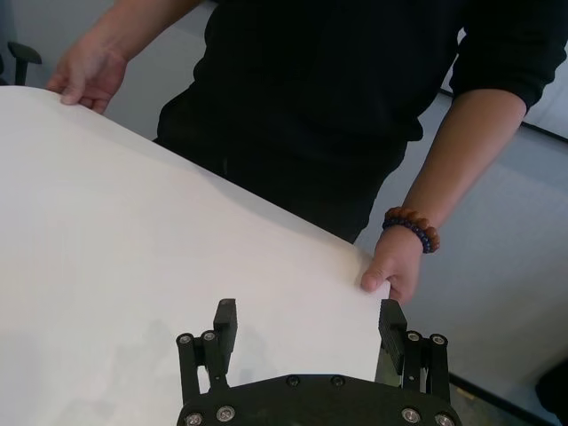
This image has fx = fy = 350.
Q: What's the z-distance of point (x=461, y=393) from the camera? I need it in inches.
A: 57 in
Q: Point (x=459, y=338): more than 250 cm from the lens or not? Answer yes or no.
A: no
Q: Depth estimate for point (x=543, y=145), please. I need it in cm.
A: 106 cm
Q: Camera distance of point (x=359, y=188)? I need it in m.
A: 0.56 m
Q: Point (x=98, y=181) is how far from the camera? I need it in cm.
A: 39 cm
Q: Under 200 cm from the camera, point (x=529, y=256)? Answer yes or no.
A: yes
